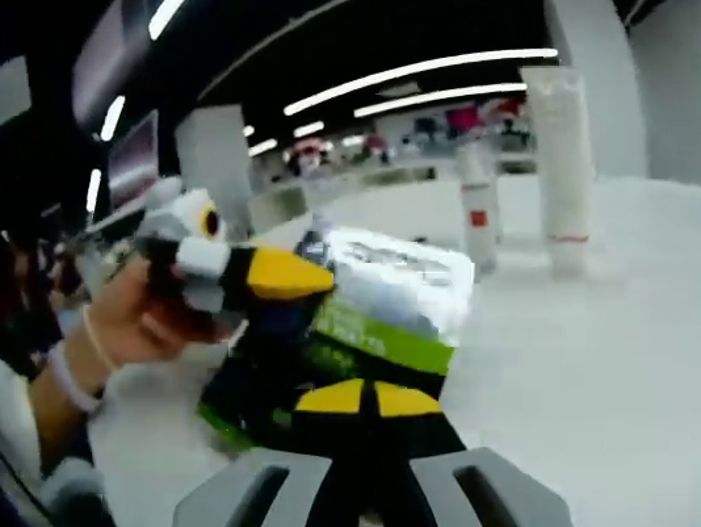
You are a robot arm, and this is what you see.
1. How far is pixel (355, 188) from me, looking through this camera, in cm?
Roughly 289.2 centimetres.
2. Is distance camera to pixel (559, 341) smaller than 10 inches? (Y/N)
Y
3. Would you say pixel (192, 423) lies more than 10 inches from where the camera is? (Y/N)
N
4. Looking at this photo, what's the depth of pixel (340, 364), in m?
Close to 0.121 metres.
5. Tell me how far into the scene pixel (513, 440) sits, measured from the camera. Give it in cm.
About 9.4 centimetres.
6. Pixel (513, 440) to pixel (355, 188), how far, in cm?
Straight line: 293.2 centimetres.
